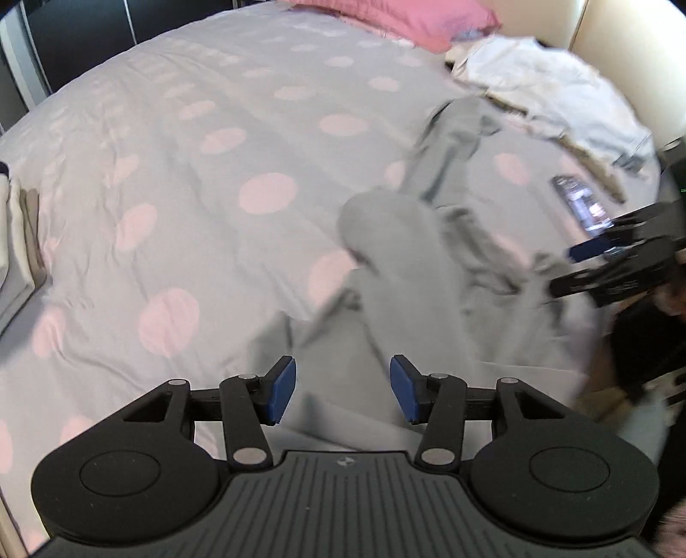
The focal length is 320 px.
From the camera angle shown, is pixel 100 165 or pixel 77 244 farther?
pixel 100 165

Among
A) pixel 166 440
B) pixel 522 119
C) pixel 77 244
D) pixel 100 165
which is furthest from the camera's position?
pixel 522 119

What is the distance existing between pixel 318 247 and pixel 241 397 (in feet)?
0.760

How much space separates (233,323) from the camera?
270mm

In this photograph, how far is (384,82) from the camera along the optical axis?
1.607 feet

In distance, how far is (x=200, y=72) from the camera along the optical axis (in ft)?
1.632

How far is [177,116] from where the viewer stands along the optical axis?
0.415 m

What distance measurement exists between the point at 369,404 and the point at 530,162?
432 mm

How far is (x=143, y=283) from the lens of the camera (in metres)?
0.279

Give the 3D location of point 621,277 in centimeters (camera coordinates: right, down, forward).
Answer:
(21.0, -0.7, 17.7)

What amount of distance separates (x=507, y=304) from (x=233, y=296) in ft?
0.873

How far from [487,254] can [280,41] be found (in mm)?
682

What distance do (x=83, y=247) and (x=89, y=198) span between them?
3.55 inches

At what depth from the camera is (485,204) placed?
360 mm

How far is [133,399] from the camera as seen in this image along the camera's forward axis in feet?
0.746

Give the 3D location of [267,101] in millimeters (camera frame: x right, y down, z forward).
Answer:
(-124, -295, 437)

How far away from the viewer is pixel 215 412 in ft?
0.312

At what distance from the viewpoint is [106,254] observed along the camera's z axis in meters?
0.290

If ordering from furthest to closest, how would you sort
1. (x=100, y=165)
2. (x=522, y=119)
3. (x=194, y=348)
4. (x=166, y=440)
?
(x=522, y=119), (x=100, y=165), (x=194, y=348), (x=166, y=440)

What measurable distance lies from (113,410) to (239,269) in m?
0.185

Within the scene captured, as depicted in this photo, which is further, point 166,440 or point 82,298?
point 82,298

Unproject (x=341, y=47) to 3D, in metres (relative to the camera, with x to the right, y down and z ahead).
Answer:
(-0.009, -0.536, 0.571)

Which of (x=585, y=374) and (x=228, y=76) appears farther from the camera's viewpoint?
(x=228, y=76)
